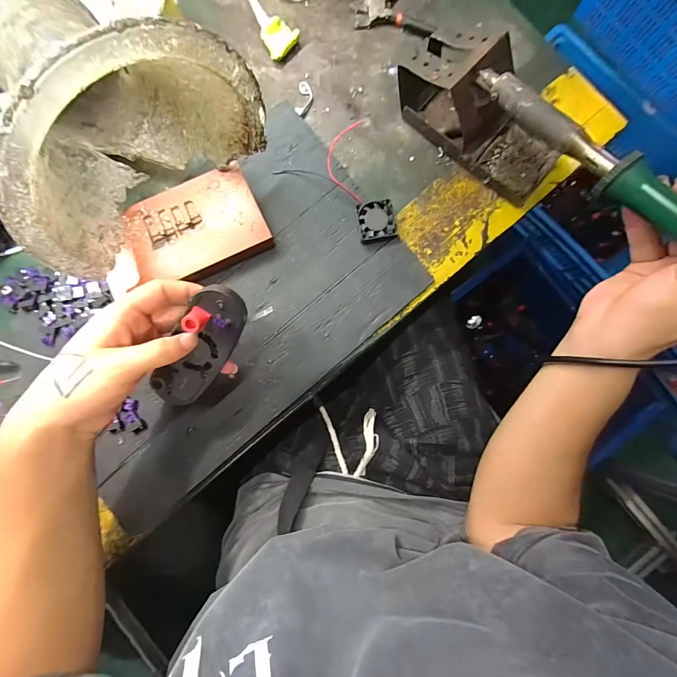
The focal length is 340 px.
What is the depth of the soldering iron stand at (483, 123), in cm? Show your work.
Edge pixels: (399, 64), (542, 182)
Real span ~ 18.4 cm
Apparent span = sqrt((542 - 399)**2 + (182 - 64)**2) = 185 px
Depth = focal length * real span / apparent span = 340 * 18.4 / 185 = 33.8 cm
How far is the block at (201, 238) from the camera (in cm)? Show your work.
Edge pixels: (110, 279), (262, 213)
Real span ~ 17.3 cm
Apparent span = sqrt((262 - 110)**2 + (279 - 213)**2) = 166 px
Depth = focal length * real span / apparent span = 340 * 17.3 / 166 = 35.4 cm
